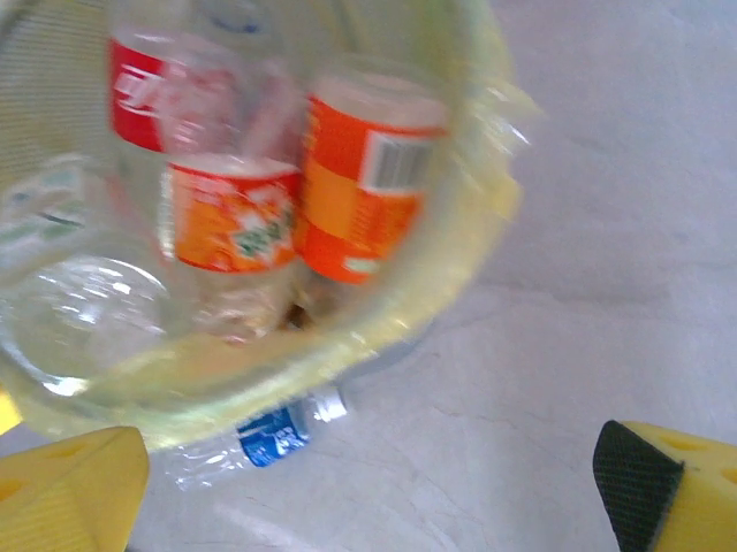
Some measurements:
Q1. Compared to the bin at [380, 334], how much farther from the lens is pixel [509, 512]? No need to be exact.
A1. 22 cm.

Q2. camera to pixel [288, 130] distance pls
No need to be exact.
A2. 23 cm.

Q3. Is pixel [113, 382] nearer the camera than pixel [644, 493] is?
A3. No.

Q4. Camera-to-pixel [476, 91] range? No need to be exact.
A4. 16 cm.

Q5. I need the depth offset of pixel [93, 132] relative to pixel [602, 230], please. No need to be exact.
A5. -12 cm.

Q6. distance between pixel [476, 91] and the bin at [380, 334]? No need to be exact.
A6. 9 cm.

